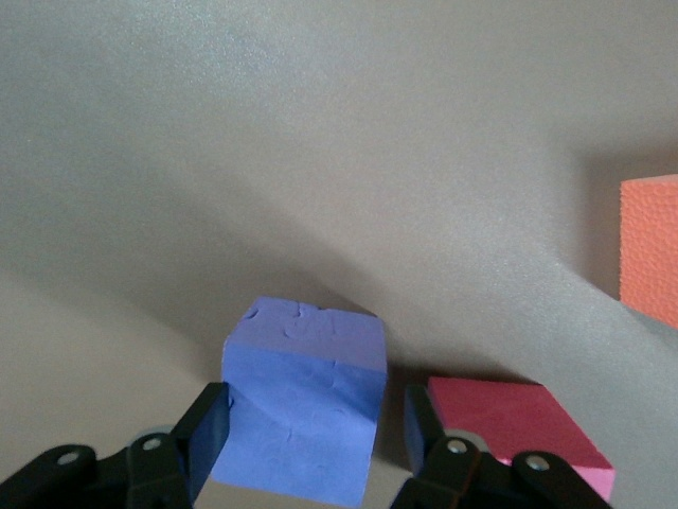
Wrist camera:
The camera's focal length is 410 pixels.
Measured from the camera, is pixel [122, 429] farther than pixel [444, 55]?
yes
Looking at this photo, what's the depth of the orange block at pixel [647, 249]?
17.4 cm
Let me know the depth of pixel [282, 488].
15.8 cm
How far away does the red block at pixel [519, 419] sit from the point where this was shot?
17.6 cm
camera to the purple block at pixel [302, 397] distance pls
15.2 cm
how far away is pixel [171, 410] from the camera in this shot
21.5 cm
